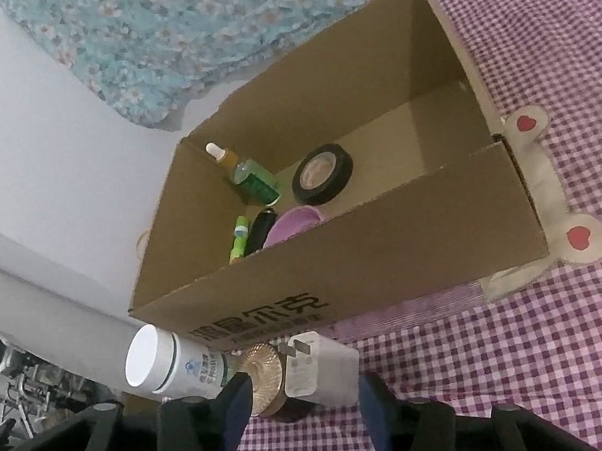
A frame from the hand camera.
Thinking about their actual sizes, which is smaller, the black tape roll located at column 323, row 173 or the cardboard box located at column 435, row 210?
Answer:
the black tape roll
Should the white charger plug go down or up in the frame in order to reach the cardboard box located at column 435, row 210?
Answer:
up
Compared with the black tape roll, which side is the cardboard box located at column 435, row 210 on in the image, left or right?
Answer:
right
in this photo, which way does the cardboard box located at column 435, row 210 have to slide to end up at the white charger plug: right or left?
Answer:
left
To be placed on the white charger plug, does the black tape roll have to go down or up in the frame?
Answer:
down
The white charger plug is the target. Does the black tape roll need to go farther from the camera or closer to it to reach it? Answer with one word.
Answer:
closer
Thinking about the black tape roll, would the cardboard box located at column 435, row 210 need to go farther away from the camera or closer to the camera to end up in the same spot?
Answer:
farther
